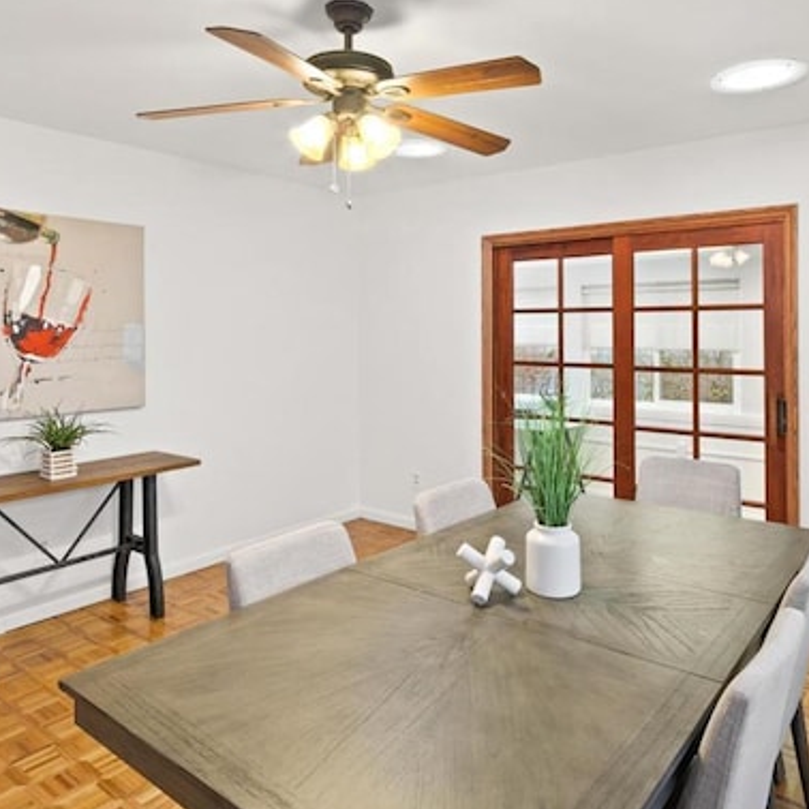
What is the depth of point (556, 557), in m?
1.691
